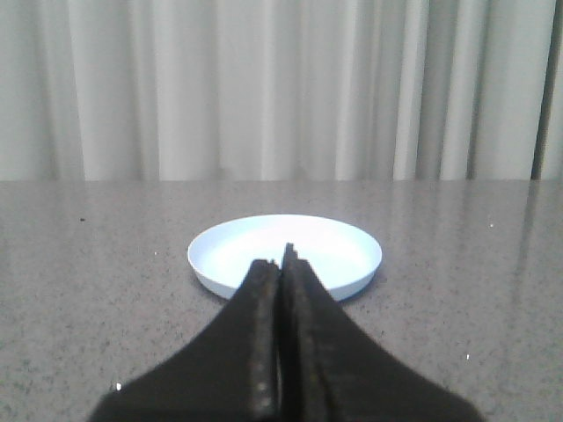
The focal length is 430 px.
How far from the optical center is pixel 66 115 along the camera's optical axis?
29.04 inches

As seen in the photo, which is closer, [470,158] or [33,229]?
[33,229]

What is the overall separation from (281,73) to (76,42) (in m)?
0.325

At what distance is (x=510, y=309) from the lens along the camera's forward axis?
0.344 meters

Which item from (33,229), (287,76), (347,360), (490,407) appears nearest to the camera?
(347,360)

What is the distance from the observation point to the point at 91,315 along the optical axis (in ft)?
1.103

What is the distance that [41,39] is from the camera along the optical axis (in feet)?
2.332

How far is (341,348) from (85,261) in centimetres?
41.4

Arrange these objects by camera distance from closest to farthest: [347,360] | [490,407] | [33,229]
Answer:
1. [347,360]
2. [490,407]
3. [33,229]

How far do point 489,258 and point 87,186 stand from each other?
60.6cm

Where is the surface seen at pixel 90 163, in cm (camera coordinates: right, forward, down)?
(-32.6, 73.6, -4.8)

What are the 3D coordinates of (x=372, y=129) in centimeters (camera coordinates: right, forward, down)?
(15.8, 75.5, -10.8)

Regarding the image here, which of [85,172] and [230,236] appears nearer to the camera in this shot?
[230,236]

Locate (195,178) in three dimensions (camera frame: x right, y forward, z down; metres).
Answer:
(-0.151, 0.752, -0.024)

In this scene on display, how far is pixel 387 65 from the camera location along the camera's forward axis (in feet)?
2.380

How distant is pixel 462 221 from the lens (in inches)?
21.59

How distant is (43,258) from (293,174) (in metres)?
0.423

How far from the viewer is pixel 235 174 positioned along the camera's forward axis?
76.9 cm

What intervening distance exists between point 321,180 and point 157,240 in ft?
1.159

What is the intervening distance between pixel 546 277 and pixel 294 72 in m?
0.471

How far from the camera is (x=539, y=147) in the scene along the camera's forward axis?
30.24 inches

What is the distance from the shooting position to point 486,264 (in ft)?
1.389

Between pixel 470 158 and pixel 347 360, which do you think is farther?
pixel 470 158
